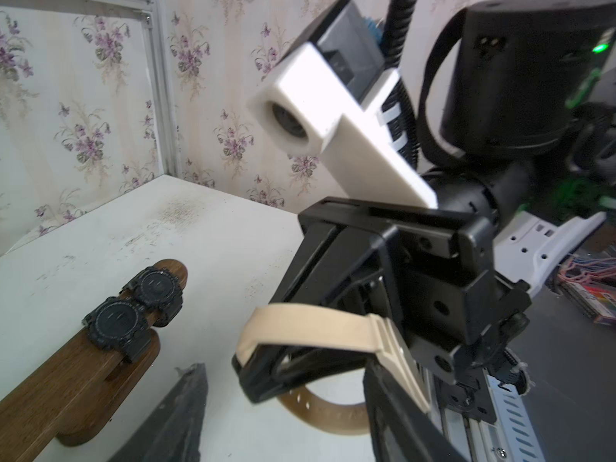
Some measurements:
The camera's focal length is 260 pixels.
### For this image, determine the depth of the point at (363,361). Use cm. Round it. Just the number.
12

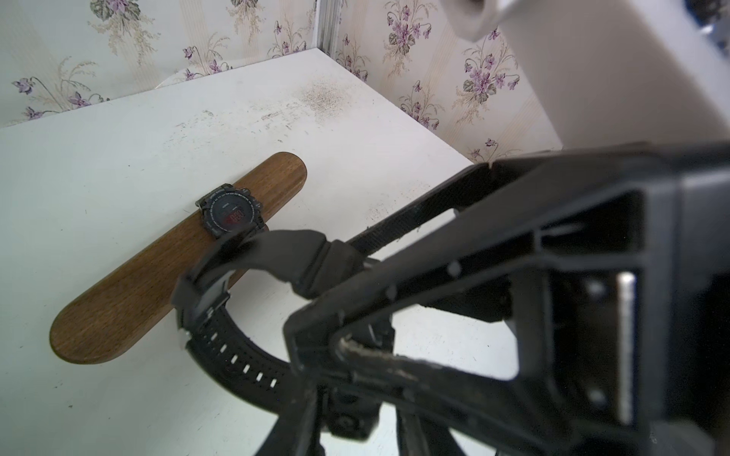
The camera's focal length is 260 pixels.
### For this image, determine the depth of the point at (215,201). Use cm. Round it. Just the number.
24

